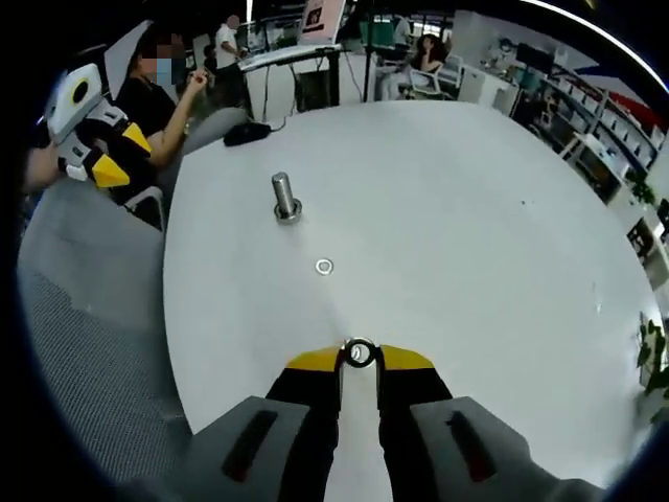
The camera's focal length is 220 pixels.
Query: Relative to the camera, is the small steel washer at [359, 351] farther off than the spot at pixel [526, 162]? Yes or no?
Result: No.
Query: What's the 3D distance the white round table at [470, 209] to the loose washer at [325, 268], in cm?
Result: About 23.2 cm.
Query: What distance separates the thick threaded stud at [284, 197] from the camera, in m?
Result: About 0.241 m.
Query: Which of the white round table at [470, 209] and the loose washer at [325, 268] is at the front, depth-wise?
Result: The loose washer.
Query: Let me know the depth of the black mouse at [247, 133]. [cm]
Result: About 39.5 cm.
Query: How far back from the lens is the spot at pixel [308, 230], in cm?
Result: About 26.8 cm.
